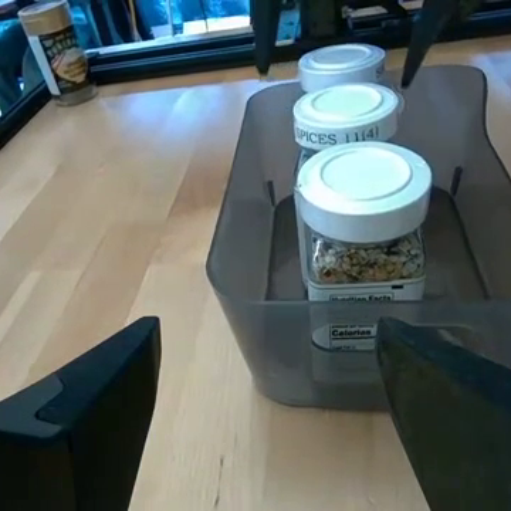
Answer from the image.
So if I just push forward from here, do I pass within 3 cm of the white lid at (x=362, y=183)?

no

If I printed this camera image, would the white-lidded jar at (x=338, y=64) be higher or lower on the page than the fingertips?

The white-lidded jar at (x=338, y=64) is higher in the camera image.

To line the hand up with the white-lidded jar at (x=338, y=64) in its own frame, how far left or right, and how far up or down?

It's 5.2 cm right and 6.9 cm up in the gripper's frame.

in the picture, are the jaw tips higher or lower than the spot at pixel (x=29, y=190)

The jaw tips are lower in the picture.

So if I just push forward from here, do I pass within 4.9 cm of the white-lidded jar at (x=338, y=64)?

no

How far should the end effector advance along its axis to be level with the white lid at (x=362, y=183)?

Around 5.7 cm forward.

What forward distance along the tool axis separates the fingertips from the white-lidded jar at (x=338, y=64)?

I'd say 15.6 cm.

